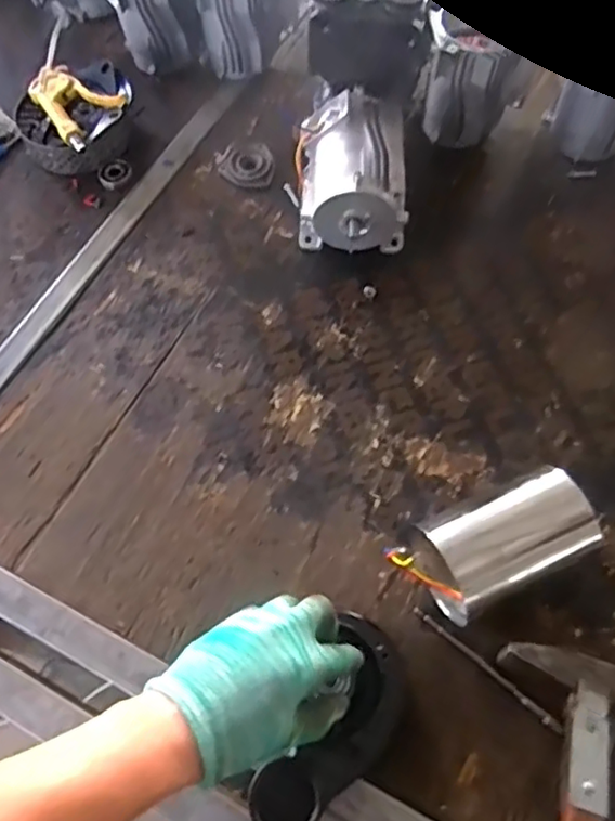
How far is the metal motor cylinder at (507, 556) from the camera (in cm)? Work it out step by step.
Edges: (424, 585), (582, 490)
Physical size ~ 16.0 cm
Apparent size = sqrt((582 - 424)**2 + (585 - 490)**2) = 184 px
Focal length ~ 650 px
Depth = focal length * physical size / apparent size = 650 * 16.0 / 184 = 56.5 cm
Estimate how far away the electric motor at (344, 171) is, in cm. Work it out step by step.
Edges: (353, 89), (353, 253)
Physical size ~ 18.2 cm
Apparent size = 253 - 89 = 164 px
Depth = focal length * physical size / apparent size = 650 * 18.2 / 164 = 72.1 cm
